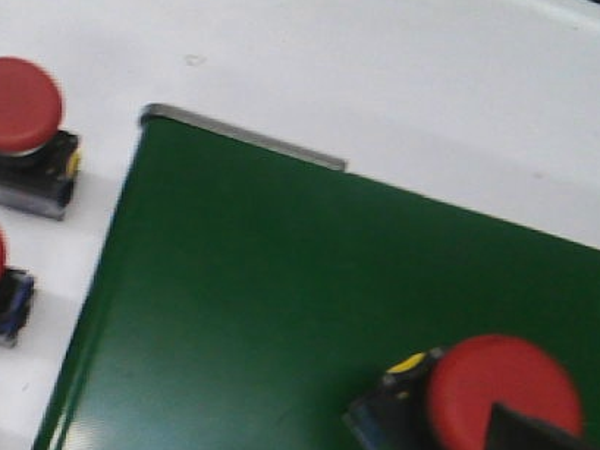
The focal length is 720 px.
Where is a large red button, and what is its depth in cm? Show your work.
Position in the image: (487, 371)
Endpoints: (432, 423), (564, 370)
Apparent size = sqrt((564 - 432)^2 + (423 - 370)^2) = 142 px
Real size ≈ 3.8 cm
Distance from the camera = focal length * real size / apparent size = 720 * 3.8 / 142 = 19.3 cm
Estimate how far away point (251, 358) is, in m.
0.251
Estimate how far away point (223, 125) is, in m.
0.273
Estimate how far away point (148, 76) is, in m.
0.355
